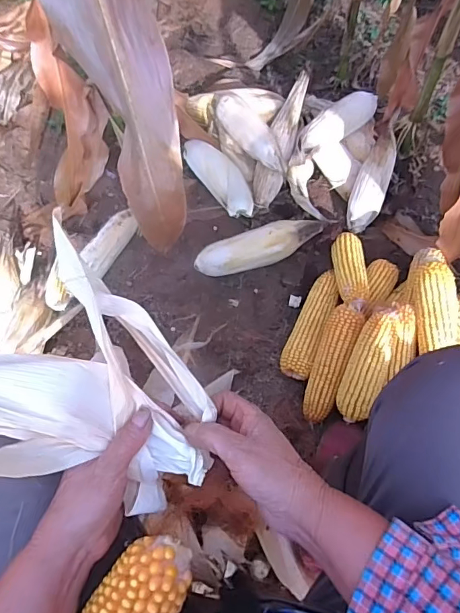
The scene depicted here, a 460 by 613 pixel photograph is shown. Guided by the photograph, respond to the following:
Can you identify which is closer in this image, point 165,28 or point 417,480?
point 417,480

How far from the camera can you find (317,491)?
334mm

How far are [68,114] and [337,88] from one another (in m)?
0.73

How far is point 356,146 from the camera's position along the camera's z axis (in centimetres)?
100.9

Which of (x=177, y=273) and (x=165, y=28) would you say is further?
(x=165, y=28)

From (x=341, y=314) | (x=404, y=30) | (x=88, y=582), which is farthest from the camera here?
(x=404, y=30)

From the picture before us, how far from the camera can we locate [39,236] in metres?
1.14

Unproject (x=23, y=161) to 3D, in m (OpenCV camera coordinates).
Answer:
(-0.601, -0.421, 1.292)

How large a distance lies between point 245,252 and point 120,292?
298mm

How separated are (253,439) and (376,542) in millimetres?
111

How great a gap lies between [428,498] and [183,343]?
1.862 feet

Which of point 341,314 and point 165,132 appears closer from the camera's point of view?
point 165,132

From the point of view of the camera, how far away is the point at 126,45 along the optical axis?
447 millimetres

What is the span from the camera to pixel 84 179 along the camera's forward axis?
1018mm

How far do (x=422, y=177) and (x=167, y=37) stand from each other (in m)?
0.91

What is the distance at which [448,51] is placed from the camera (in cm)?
78.1

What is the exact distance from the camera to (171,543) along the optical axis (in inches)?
14.10

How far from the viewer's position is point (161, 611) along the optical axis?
1.081 feet

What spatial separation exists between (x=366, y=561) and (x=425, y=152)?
38.67 inches

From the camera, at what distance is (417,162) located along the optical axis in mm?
1009

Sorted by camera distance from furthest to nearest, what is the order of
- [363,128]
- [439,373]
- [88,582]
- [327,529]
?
[363,128] → [439,373] → [88,582] → [327,529]

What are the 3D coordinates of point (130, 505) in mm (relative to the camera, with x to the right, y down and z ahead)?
(-84, 169, 377)

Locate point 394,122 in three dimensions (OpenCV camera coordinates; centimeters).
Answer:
(36.6, -40.9, 98.9)
